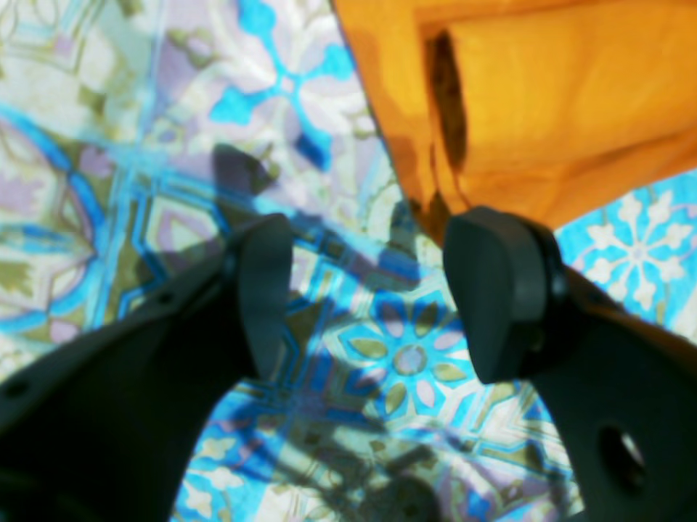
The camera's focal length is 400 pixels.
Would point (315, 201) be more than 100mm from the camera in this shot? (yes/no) yes
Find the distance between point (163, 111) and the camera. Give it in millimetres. 149mm
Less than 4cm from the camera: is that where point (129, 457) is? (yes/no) no
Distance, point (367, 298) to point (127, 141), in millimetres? 110mm
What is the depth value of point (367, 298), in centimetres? 17.7cm
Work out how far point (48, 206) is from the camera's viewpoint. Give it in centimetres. 15.7cm
